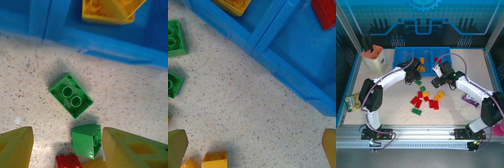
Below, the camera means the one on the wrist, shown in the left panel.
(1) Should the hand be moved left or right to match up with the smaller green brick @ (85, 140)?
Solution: right
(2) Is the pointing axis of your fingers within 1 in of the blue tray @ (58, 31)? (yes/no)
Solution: no
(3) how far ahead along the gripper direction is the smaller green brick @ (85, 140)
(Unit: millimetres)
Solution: approx. 50 mm
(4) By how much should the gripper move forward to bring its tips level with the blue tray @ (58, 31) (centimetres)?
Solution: approx. 4.7 cm
